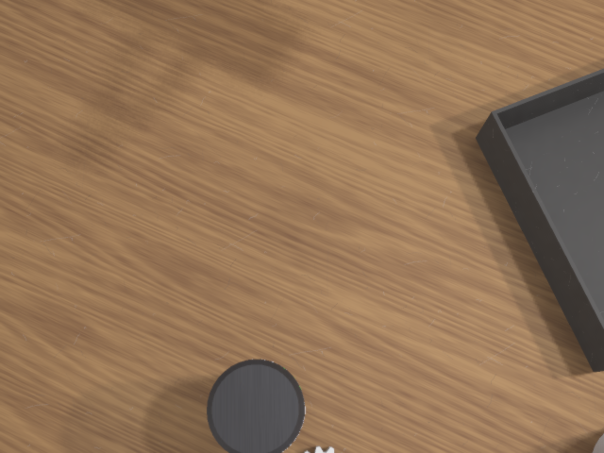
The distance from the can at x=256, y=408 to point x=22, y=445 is 237 mm.
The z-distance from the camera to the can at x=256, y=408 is 459 mm.
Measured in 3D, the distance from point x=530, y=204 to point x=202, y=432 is 333 mm.
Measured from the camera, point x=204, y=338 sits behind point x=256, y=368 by 127 mm.
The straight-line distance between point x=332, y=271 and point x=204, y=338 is 125 mm.
